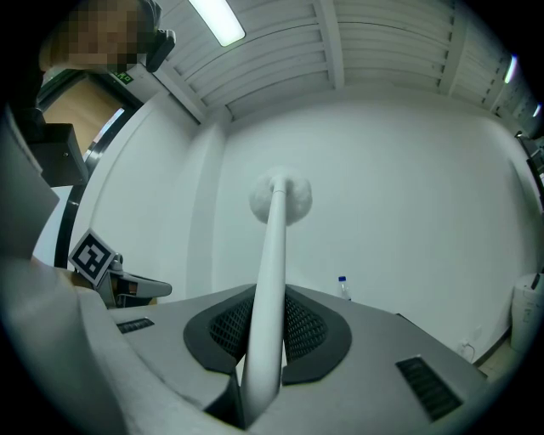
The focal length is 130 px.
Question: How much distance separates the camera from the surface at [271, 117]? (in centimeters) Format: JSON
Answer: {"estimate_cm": 111.8}

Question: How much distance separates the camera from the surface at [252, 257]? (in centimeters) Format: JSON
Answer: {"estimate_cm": 75.6}

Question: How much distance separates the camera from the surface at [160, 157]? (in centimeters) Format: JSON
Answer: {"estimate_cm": 93.0}

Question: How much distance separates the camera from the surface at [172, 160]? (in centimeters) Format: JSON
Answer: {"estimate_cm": 104.3}

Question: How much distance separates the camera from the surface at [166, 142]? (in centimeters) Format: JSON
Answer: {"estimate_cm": 97.8}

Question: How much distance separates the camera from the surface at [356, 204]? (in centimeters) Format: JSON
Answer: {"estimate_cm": 63.5}

